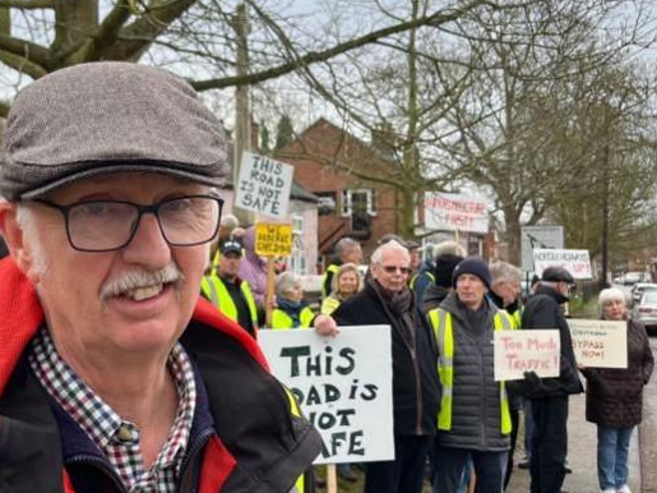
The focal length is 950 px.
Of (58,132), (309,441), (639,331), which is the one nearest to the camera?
(58,132)

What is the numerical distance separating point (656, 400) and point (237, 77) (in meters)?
11.6

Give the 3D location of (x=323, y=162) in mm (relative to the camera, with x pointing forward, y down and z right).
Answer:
(11295, -988, -69)

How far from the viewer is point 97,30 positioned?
23.9 feet

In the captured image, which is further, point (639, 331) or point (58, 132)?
point (639, 331)

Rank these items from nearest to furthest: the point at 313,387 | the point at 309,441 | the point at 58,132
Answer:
1. the point at 58,132
2. the point at 309,441
3. the point at 313,387

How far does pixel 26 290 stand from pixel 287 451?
1.74 feet

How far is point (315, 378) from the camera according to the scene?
5.79m

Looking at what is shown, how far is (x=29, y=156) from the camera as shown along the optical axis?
52.2 inches

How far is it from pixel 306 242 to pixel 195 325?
1960cm

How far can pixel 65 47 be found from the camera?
765cm

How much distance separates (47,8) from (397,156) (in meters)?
3.61

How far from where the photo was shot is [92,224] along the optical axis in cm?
139

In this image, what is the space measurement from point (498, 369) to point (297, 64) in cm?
291

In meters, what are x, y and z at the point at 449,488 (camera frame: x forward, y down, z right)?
(6.30, 1.58, 0.78)

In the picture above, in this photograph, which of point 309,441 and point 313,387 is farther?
point 313,387

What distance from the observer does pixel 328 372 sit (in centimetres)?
581

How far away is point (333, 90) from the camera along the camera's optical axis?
8.10m

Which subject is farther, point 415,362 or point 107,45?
point 107,45

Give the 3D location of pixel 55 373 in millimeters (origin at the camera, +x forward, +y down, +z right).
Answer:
(1487, 205, -440)

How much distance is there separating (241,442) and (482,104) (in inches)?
393

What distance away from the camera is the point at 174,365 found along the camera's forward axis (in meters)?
1.70

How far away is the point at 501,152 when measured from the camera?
13632 mm
